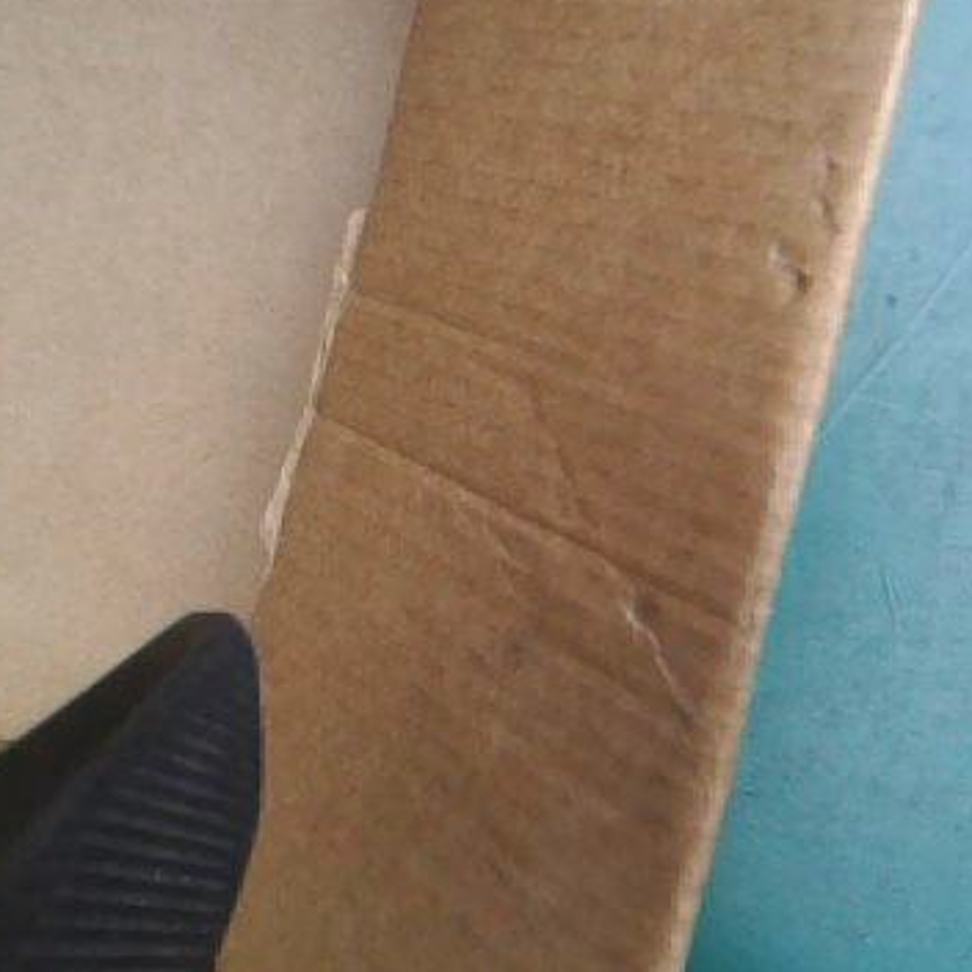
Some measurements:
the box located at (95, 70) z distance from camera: 26 cm
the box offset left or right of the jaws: left 10 cm
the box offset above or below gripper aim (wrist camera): up 3 cm
